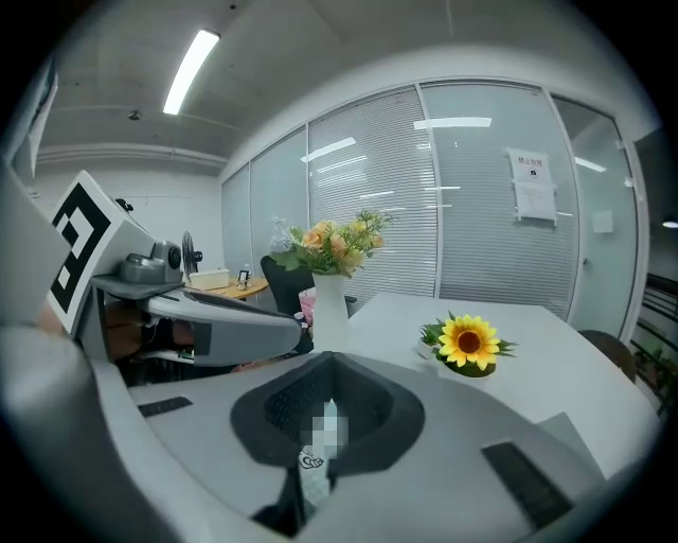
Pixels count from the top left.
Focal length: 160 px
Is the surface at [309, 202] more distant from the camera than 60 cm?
yes

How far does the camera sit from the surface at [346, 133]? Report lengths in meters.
1.159 m

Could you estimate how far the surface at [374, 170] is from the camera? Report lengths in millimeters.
1115 mm

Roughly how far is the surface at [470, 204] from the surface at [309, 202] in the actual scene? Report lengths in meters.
1.317 m

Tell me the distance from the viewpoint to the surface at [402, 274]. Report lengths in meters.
1.134 m

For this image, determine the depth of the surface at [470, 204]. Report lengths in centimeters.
82.3 cm

